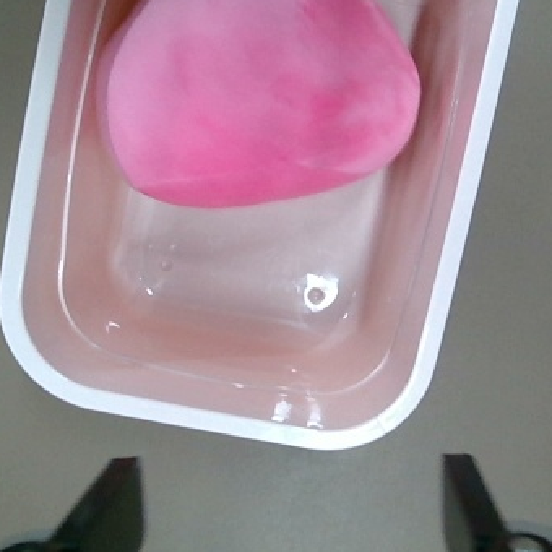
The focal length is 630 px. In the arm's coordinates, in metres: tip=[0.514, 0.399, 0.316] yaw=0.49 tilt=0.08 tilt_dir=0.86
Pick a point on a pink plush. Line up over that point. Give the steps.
Pink plush: at (258, 81)
Where the gripper would land: (285, 293)
Error right in the image ≈ -0.012 m
Error up in the image ≈ 0.133 m
Image right, in the arm's axes = (cos(yaw), sin(yaw)) = (cos(0.49), sin(0.49)) = (0.882, 0.471)
Image up, in the arm's axes = (-sin(yaw), cos(yaw)) = (-0.471, 0.882)
Move = error right × image right + error up × image up = -0.012 × (0.882, 0.471) + 0.133 × (-0.471, 0.882) = (-0.073, 0.112) m
New position = tip + move = (0.514, 0.399) + (-0.073, 0.112) = (0.441, 0.511) m
Distance to move = √((-0.073)² + 0.112²) = 0.134 m
Lined up before moving (within 0.02 m)? 0.134 ≥ 0.02, so no
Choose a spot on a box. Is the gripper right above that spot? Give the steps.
Box: at (281, 322)
Where the gripper would land: (285, 293)
Error right in the image ≈ -0.003 m
Error up in the image ≈ -0.022 m
Image right, in the arm's axes = (cos(yaw), sin(yaw)) = (cos(0.49), sin(0.49)) = (0.882, 0.471)
Image up, in the arm's axes = (-sin(yaw), cos(yaw)) = (-0.471, 0.882)
Move = error right × image right + error up × image up = -0.003 × (0.882, 0.471) + (-0.022) × (-0.471, 0.882) = (0.008, -0.021) m
New position = tip + move = (0.514, 0.399) + (0.008, -0.021) = (0.522, 0.378) m
Distance to move = √(0.008² + (-0.021)²) = 0.022 m
Lined up (within 0.02 m)? 0.022 ≥ 0.02, so no
